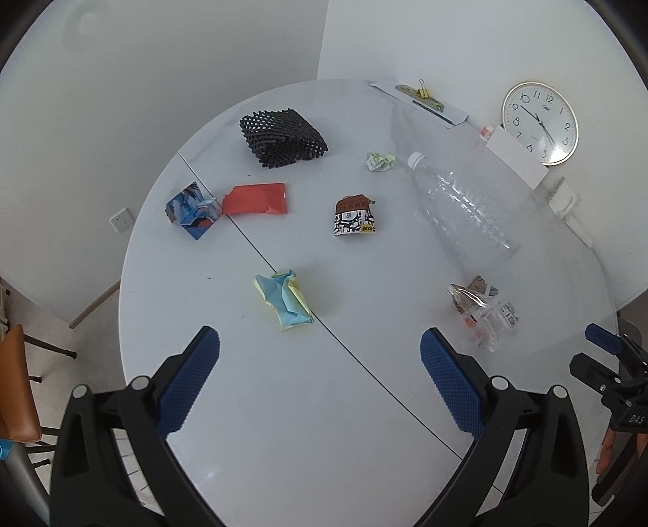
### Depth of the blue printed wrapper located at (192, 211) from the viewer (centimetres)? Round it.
It's roughly 27 centimetres from the lens.

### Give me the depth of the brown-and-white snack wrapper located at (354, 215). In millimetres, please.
The brown-and-white snack wrapper located at (354, 215) sits about 302 millimetres away.

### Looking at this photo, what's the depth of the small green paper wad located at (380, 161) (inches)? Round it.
It's 14 inches away.

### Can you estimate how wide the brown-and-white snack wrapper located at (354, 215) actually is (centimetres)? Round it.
That'd be about 5 centimetres.

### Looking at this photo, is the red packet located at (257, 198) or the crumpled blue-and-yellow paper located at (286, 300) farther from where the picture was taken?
The red packet.

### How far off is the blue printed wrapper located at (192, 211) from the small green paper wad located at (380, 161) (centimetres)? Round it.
It's about 28 centimetres.

